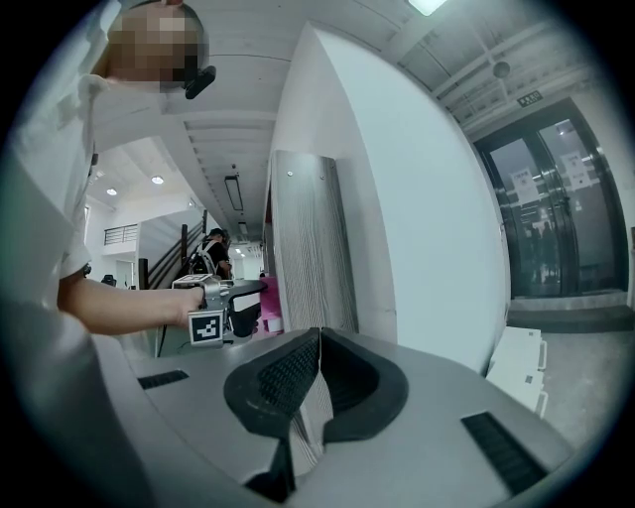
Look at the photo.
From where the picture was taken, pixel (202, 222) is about five hundred fifty-two centimetres away.
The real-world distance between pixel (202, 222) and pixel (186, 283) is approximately seven hundred thirty-two centimetres.
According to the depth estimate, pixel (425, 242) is twenty-two centimetres from the camera.
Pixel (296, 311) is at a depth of twenty-two centimetres.
